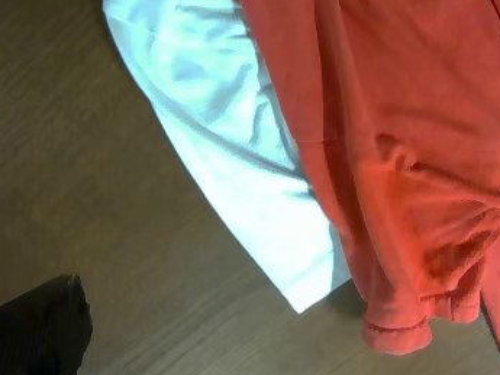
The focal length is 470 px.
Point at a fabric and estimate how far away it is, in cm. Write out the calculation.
Position in the image: (183, 39)
Opposite edges: (162, 120), (263, 61)
Apparent size = √((263 - 162)² + (120 - 61)²) = 117 px
Real size ≈ 6.9 cm
Distance = focal length · real size / apparent size = 470 · 6.9 / 117 = 27.7 cm
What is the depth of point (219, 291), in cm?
30.5
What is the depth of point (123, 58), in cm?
25.9
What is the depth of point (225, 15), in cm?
26.0
